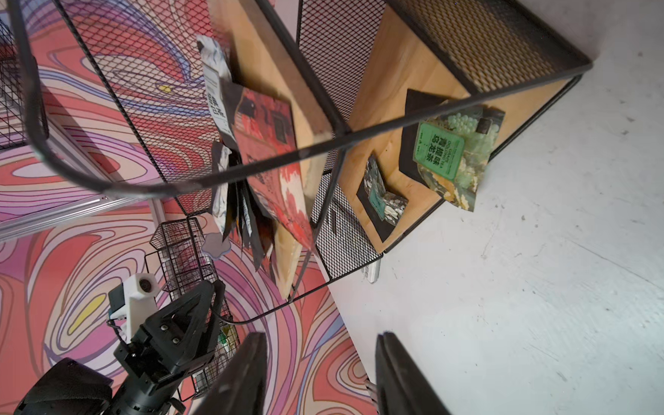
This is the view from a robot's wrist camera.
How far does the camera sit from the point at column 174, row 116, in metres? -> That's 0.594 m.
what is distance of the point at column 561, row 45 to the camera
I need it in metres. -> Estimated at 0.143 m.
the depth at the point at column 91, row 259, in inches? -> It's roughly 26.9 in from the lens.
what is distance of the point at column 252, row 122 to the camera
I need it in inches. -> Maybe 4.8 in.
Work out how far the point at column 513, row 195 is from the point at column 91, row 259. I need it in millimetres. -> It's about 946 mm.
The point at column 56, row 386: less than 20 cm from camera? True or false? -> false
